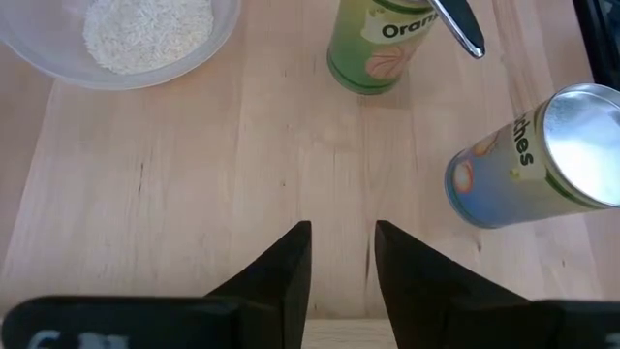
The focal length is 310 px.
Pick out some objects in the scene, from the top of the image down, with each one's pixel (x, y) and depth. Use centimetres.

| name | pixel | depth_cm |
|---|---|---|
| translucent plastic bowl | [47, 34] | 21.4 |
| white rice | [124, 37] | 23.9 |
| green oranges can | [373, 43] | 20.7 |
| blue peaches can | [562, 156] | 15.5 |

